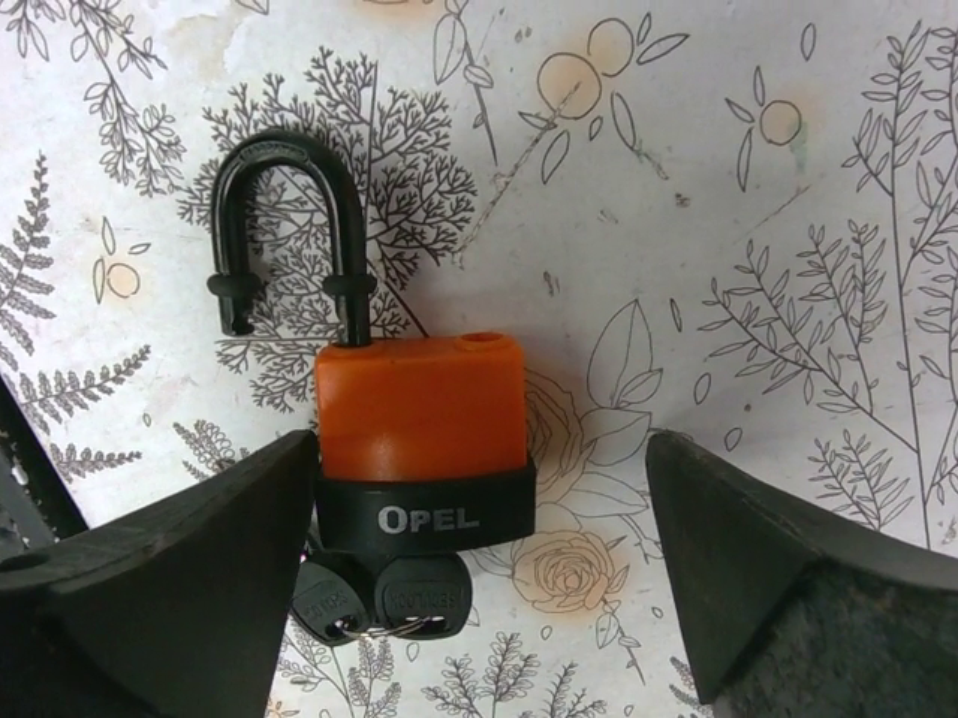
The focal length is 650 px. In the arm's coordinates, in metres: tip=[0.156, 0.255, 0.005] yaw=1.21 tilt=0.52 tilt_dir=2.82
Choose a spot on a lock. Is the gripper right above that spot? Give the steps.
Lock: pixel (428, 471)
Spot straight below the gripper: (481, 445)
Offset right in the picture ≈ -0.010 m
Offset up in the picture ≈ 0.005 m, after correcting for the viewing angle (in raw pixels, the point is below the landing spot)
Picture right, in the arm's axes = (cos(yaw), sin(yaw)) = (cos(1.21), sin(1.21)) = (0.353, 0.936)
Picture up, in the arm's axes = (-sin(yaw), cos(yaw)) = (-0.936, 0.353)
Move = offset right × picture right + offset up × picture up = -0.010 × (0.353, 0.936) + 0.005 × (-0.936, 0.353) = (-0.008, -0.008) m
Goal = tip + move = (0.156, 0.255) + (-0.008, -0.008) = (0.148, 0.247) m
Length of the move = √((-0.008)² + (-0.008)²) = 0.011 m
Lined up (within 0.02 m)? 0.011 < 0.02, so yes
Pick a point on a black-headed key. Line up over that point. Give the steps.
Black-headed key: pixel (424, 590)
Spot straight below the gripper: (481, 445)
Offset right in the picture ≈ -0.013 m
Offset up in the picture ≈ -0.028 m
Picture right, in the arm's axes = (cos(yaw), sin(yaw)) = (cos(1.21), sin(1.21)) = (0.353, 0.936)
Picture up, in the arm's axes = (-sin(yaw), cos(yaw)) = (-0.936, 0.353)
Move = offset right × picture right + offset up × picture up = -0.013 × (0.353, 0.936) + (-0.028) × (-0.936, 0.353) = (0.022, -0.022) m
Goal = tip + move = (0.156, 0.255) + (0.022, -0.022) = (0.178, 0.233) m
Length of the move = √(0.022² + (-0.022)²) = 0.031 m
Lined up before moving (within 0.02 m)? 0.031 ≥ 0.02, so no
